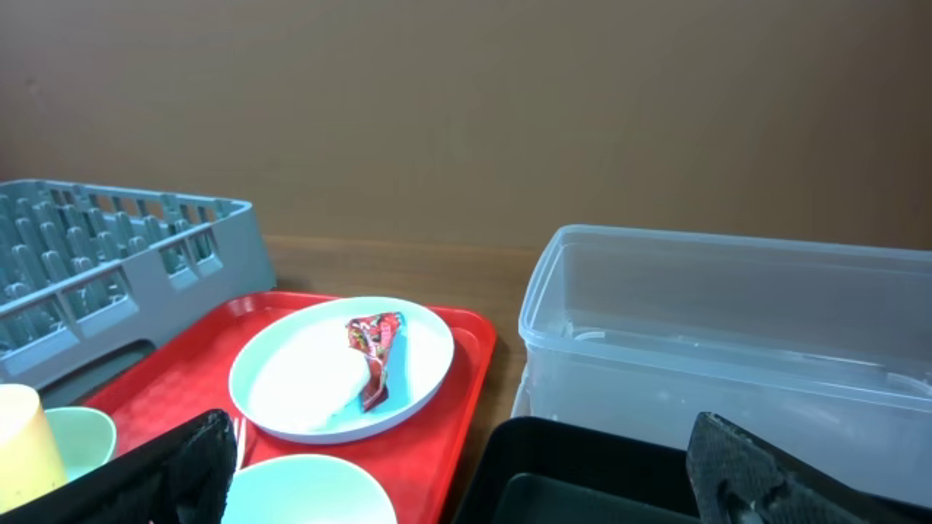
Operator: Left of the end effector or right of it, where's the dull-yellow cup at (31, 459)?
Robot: left
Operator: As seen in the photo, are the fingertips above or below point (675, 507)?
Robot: above
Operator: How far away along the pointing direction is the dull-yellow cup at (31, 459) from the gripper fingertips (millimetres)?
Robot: 107
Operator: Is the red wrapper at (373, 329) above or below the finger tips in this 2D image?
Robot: above
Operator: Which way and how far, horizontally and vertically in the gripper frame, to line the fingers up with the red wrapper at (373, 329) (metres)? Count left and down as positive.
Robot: (0.085, 0.173)
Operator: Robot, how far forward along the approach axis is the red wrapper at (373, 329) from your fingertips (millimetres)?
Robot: 306
